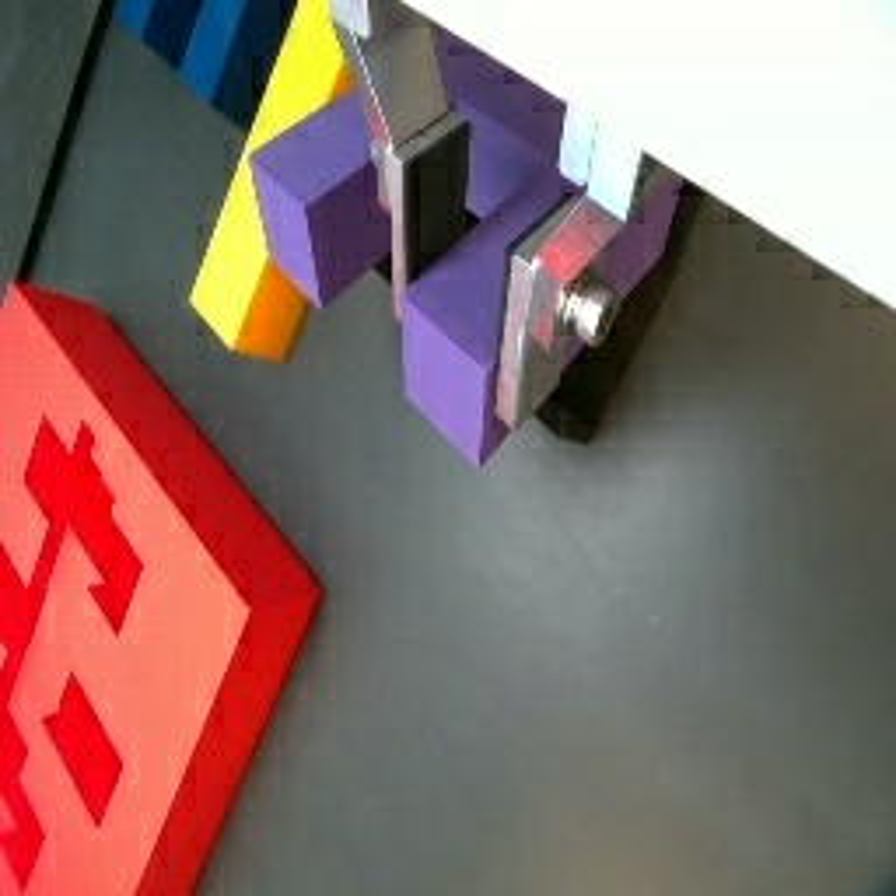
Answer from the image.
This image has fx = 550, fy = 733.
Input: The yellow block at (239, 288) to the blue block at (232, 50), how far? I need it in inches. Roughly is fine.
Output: About 4 inches.
